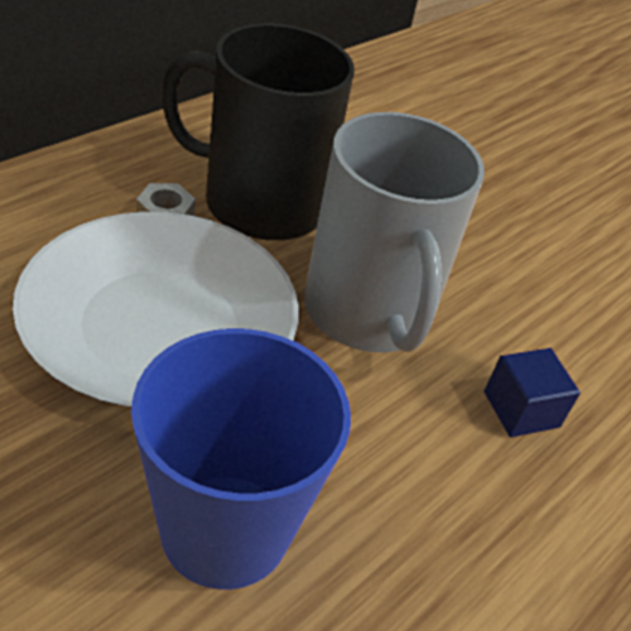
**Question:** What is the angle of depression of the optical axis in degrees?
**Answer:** 44°

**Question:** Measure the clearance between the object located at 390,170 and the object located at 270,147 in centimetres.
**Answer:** 3.1 cm

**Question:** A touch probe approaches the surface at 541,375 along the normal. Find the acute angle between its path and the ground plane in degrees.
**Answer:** 90°

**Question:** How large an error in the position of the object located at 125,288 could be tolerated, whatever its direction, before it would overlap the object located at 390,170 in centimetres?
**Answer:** 1.2 cm

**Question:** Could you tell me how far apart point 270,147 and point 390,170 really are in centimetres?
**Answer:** 7.4 cm

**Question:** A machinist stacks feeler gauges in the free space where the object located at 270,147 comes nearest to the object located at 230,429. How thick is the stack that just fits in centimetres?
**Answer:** 17.6 cm

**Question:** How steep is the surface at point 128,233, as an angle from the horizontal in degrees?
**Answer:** 34°

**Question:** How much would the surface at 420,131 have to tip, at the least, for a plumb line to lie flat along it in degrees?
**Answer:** 0°

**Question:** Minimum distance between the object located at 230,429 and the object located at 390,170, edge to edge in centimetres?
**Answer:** 8.8 cm

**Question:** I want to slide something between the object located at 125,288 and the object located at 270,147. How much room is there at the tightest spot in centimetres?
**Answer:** 2.4 cm

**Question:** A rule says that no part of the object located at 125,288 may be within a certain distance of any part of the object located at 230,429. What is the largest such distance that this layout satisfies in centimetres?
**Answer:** 2.7 cm

